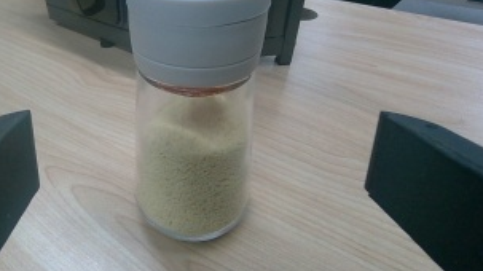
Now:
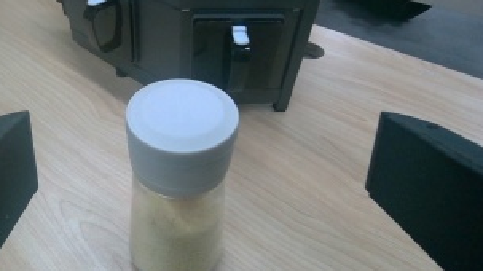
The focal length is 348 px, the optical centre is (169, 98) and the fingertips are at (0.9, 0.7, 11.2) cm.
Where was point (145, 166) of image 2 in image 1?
[156, 42]
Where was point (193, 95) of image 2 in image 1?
out of view
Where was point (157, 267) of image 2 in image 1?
[176, 210]
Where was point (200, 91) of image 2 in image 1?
out of view
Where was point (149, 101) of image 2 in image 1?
out of view
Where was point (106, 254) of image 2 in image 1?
[106, 216]
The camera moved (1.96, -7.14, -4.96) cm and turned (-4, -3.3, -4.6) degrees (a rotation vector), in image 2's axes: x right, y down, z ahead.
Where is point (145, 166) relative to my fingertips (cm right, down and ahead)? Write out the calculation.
Same point in image 1: (156, 42)
Lens distortion: small
Without the rotation = (156, 42) rotated by (4, 3.3, 4.6) degrees = (182, 17)
Shift in y = 17 - 166 = -149 px
Pixels from centre = 17 - 98 = -81 px
Depth = (focal length * move down - pixels from centre * move ahead) / shift = (348 * (-7.14) - (-81) * (-4.96)) / (-149) = (-2484.72 - 401.76) / (-149) = -2886.48 / (-149) = 19.4 cm
Right of the camera = (x - centre x) * depth / focal length = (145 - 169) * 19.4 / 348 = -1.3 cm
Down from the camera = (y - centre y) * depth / focal length = (166 - 98) * 19.4 / 348 = 3.8 cm
From the fingertips = (right, down, depth) - fingertips = (-1.3, 3.8, 19.4) - (0.9, 0.7, 11.2) = (-2.2, 3.1, 8.2) cm
Between the fingers? no
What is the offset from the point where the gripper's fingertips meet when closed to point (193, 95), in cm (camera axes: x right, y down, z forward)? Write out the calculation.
Same point in image 1: out of view, so can't triangulate
Estimated depth ~ 21.0 cm
Right of the camera = (x - centre x) * depth / focal length = (193 - 169) * 21.0 / 348 = 1.4 cm
Down from the camera = (y - centre y) * depth / focal length = (95 - 98) * 21.0 / 348 = -0.2 cm
From the fingertips = (right, down, depth) - fingertips = (1.4, -0.2, 21.0) - (0.9, 0.7, 11.2) = (0.5, -0.9, 9.8) cm
Between the fingers? no
